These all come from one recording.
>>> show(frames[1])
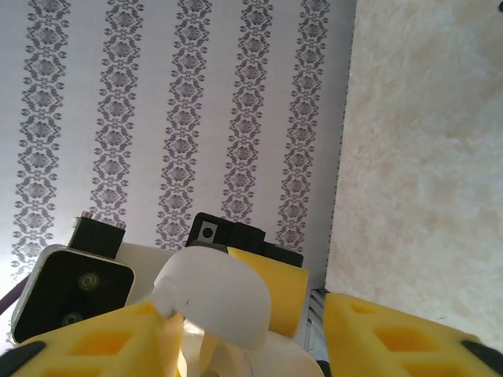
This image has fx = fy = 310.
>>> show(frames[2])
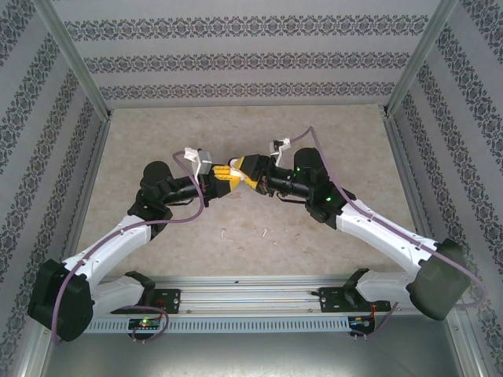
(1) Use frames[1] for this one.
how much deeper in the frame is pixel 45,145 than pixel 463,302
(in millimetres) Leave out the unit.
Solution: 255
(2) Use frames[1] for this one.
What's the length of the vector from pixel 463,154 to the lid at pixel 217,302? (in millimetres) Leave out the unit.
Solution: 405
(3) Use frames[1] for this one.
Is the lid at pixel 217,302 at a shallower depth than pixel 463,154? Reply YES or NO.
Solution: YES.
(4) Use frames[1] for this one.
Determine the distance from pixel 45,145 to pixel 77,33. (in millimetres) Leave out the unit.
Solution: 231
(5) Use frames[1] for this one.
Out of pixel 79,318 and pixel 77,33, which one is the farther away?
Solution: pixel 77,33
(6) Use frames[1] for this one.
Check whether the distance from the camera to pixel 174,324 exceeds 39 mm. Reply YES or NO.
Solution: YES.
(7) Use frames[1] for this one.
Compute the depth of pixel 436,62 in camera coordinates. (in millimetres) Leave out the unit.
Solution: 422
